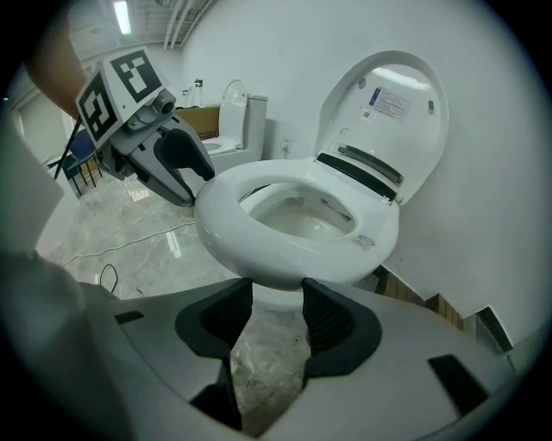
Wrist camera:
<question>Find out if the surface at (381,151) is farther than 62 centimetres from the camera</question>
<answer>No.</answer>
<question>What's the depth to the surface at (273,281)?</question>
<answer>10.2 centimetres.</answer>
<question>From the camera, how far is the surface at (272,113)?</question>
<answer>74.8 centimetres.</answer>
<question>If you stretched a string from the surface at (273,281) straight to the surface at (249,249), how long would it be?</question>
<answer>3.3 centimetres.</answer>
<question>What is the distance between the camera and the surface at (212,273)?</question>
<answer>57.7 centimetres.</answer>
<question>Quick one: depth of the surface at (262,130)?</question>
<answer>75.3 centimetres.</answer>
